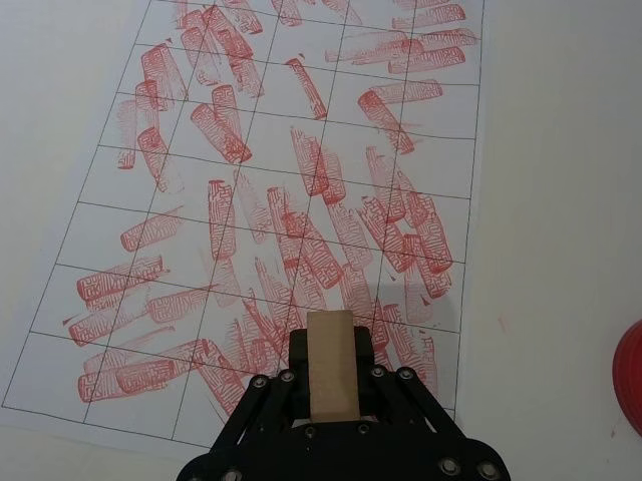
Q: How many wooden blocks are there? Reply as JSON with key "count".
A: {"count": 1}
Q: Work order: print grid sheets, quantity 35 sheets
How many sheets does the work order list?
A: The work order lists 35 sheets.
Q: Is it the stamp near column 331, row 366 or point column 232, row 222 that's closer to the camera?
A: The stamp near column 331, row 366
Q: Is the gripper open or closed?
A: The gripper is closed on a wooden block.
Q: For point column 331, row 423 and point column 611, row 36, whose distance to the camera is larger?
A: Point column 611, row 36
Q: Point column 268, row 429 is how far from the camera?
A: About 13.0 centimetres
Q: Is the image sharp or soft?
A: Slightly soft and grainy
Q: Need depth of the flat round red dish near column 634, row 376 from the camera.
A: About 17.1 centimetres
